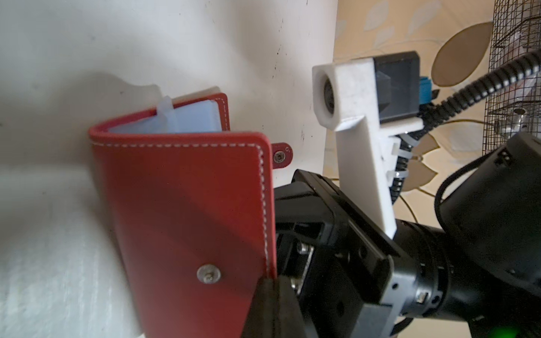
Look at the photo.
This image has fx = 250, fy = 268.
Say whether point column 194, row 190 sits closer to the lens than point column 185, row 286 does. Write 1 for yes and 0 for no.

1

I want to know how far point column 29, row 87 is from the camera. Give it in m.

0.08

What's the camera's distance to point column 250, row 90? Give it in m.

0.21

distance from camera to point column 174, row 220? Give it in m.

0.10

What's the range from the camera to point column 99, row 80? Give it in m.

0.09

depth of point column 500, row 247
Give it in m.

0.13

what is distance between point column 174, row 220 and point column 185, row 286
Give it in m.

0.03

What is the direct line distance between point column 29, row 87 and point column 194, row 190? Give it in m.

0.06

